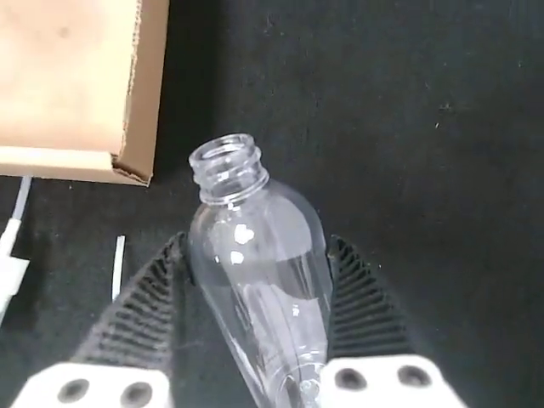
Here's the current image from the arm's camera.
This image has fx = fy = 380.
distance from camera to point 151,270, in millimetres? 111
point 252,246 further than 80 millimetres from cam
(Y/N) Y
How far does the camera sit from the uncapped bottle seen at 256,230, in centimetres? 11.9
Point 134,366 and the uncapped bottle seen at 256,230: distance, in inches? 2.0
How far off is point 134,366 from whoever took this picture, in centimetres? 8.3
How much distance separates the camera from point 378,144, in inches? 7.9
